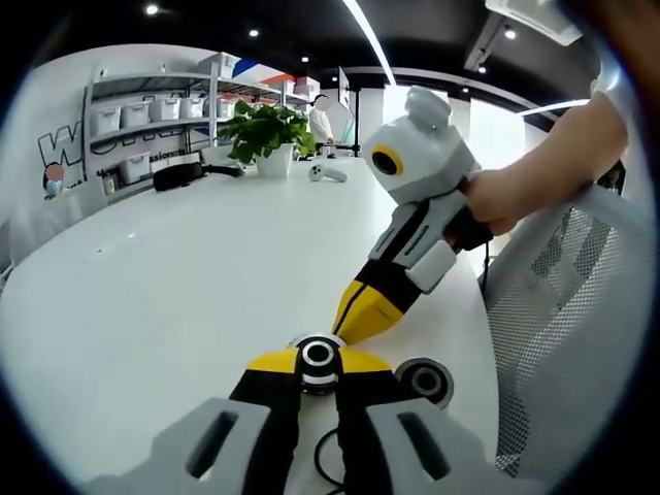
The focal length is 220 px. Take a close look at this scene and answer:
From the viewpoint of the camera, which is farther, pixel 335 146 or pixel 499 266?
pixel 335 146

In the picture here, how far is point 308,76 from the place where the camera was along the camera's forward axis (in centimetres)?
383.7

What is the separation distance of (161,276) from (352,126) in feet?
7.474

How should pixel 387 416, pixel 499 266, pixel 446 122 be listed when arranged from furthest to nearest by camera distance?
pixel 499 266
pixel 446 122
pixel 387 416

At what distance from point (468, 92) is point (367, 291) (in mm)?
6251

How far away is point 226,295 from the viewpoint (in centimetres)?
19.3

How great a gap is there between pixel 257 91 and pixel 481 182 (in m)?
3.682

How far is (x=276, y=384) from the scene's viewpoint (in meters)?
0.076

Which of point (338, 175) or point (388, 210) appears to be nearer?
point (388, 210)

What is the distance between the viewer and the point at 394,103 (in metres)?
4.366

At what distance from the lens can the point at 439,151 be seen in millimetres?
117

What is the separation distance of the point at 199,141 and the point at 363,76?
447.3 cm

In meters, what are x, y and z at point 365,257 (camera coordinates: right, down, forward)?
(0.050, 0.008, 0.268)

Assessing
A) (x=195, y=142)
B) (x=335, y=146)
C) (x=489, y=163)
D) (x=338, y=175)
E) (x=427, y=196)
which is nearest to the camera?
(x=427, y=196)

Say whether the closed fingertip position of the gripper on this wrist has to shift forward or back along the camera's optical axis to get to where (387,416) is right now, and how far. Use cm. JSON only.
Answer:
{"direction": "back", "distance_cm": 6.8}

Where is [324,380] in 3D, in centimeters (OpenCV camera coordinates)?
(-0.1, 7.3, 10.8)

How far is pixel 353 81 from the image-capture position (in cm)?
440.3

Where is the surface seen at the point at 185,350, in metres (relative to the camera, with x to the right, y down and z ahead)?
(-0.109, 0.077, 0.131)

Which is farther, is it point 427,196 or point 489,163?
point 489,163

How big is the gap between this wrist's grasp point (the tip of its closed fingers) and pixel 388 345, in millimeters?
58

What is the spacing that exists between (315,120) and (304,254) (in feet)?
10.437

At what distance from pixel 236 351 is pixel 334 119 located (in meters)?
5.823

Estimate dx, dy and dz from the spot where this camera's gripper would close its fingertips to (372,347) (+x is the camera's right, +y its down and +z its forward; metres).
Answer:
(0.032, 0.013, 0.034)

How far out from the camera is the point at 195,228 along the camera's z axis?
1.107 ft

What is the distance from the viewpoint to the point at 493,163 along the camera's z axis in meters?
3.952

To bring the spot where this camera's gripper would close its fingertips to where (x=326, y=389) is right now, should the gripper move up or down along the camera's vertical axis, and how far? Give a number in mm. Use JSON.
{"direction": "down", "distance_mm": 23}

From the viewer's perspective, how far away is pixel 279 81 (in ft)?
9.388
